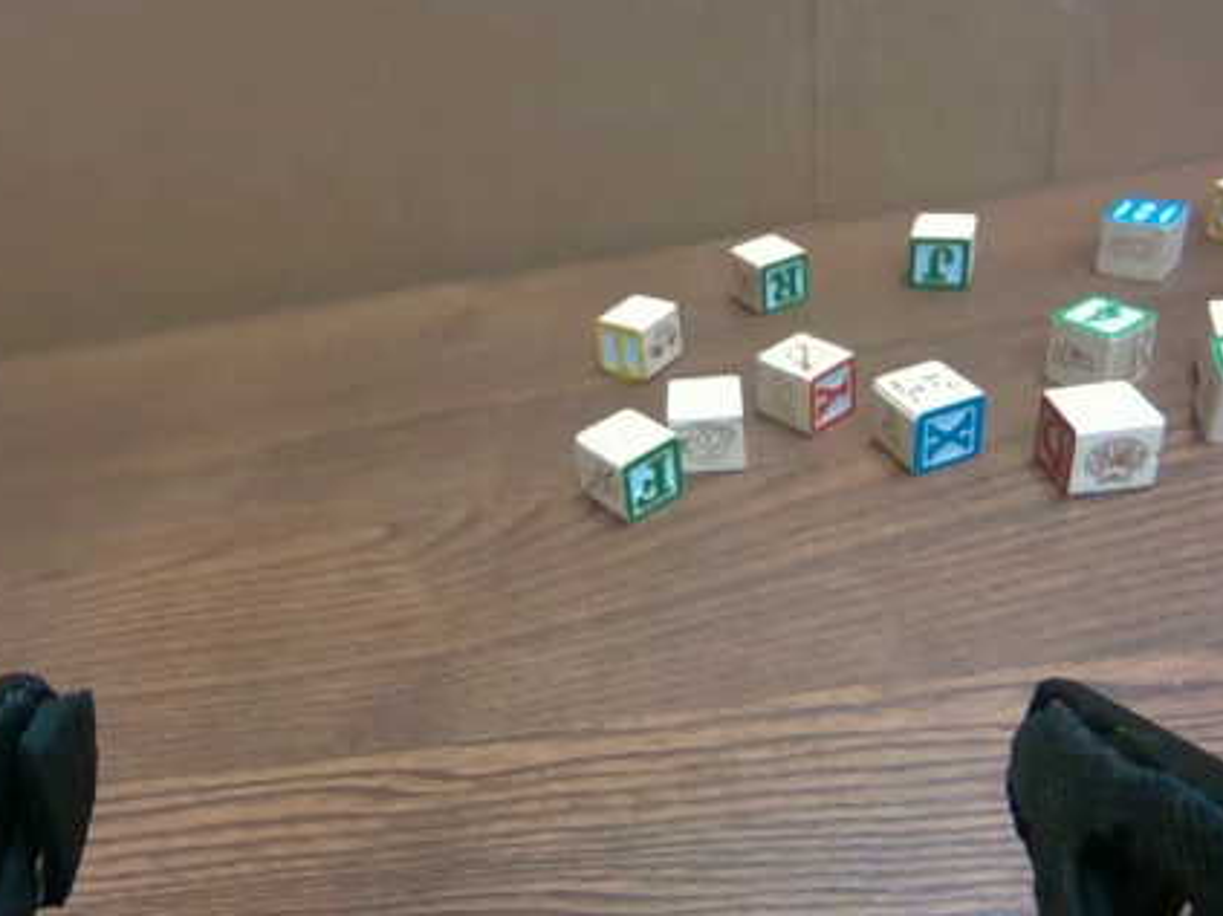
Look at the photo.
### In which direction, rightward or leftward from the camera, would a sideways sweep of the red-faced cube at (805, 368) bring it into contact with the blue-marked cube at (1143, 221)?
rightward

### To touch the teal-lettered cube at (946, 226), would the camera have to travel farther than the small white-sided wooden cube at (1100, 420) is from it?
yes

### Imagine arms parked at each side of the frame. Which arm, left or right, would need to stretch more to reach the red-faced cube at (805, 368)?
left

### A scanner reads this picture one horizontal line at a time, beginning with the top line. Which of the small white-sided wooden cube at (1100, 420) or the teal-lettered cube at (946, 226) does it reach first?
the teal-lettered cube

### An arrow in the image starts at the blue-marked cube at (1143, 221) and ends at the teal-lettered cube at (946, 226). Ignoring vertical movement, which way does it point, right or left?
left

